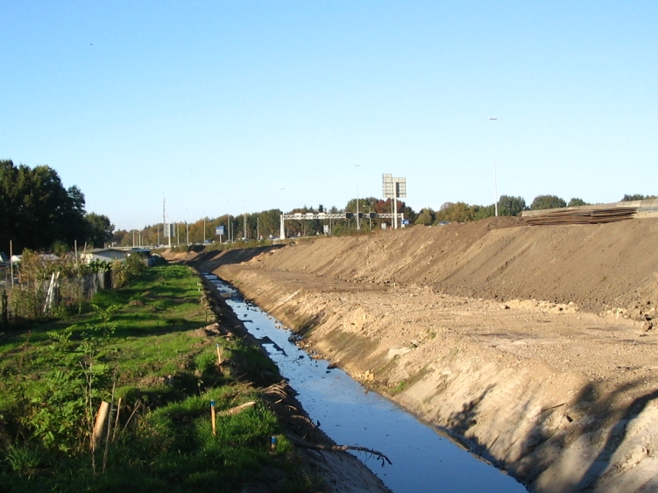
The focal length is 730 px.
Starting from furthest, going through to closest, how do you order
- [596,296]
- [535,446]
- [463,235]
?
1. [463,235]
2. [596,296]
3. [535,446]

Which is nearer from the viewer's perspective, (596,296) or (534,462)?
(534,462)

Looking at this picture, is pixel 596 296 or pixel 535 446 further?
pixel 596 296

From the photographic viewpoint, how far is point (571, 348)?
47.8ft

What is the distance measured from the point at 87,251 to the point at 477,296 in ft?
107

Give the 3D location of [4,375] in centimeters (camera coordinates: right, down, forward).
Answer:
(-576, 229, 1284)

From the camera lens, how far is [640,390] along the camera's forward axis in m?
10.8

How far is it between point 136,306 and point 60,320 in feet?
18.3

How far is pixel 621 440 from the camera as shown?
9616 millimetres

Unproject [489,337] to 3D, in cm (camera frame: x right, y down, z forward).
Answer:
(376, 214, 1695)

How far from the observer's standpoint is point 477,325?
19359 mm

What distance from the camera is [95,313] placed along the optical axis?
72.5 feet

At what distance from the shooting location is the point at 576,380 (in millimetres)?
11830

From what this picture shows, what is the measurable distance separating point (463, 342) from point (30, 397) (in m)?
9.83

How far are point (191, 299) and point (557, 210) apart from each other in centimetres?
2020

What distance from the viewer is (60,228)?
207 feet

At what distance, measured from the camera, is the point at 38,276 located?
23.5m

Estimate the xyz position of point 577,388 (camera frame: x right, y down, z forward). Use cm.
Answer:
(401, 229, 1161)

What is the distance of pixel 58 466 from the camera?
7.53 metres

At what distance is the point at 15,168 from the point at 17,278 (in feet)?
134

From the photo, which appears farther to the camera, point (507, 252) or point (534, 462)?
point (507, 252)

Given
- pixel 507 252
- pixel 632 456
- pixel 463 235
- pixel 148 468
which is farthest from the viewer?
pixel 463 235

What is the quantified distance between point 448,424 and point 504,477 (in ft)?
9.19
